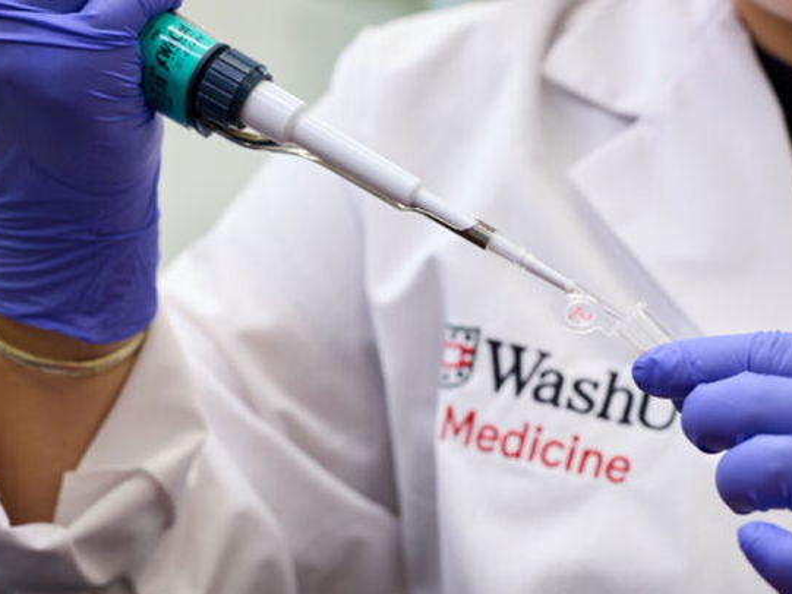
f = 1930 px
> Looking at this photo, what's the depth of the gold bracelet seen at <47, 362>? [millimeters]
About 697mm
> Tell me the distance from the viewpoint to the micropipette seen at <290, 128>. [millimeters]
About 603mm
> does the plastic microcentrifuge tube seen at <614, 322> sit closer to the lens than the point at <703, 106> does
Yes
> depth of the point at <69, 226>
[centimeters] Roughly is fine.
About 66cm
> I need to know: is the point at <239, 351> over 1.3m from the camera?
No
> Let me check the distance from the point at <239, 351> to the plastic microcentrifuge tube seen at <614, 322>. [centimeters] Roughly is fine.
About 23cm
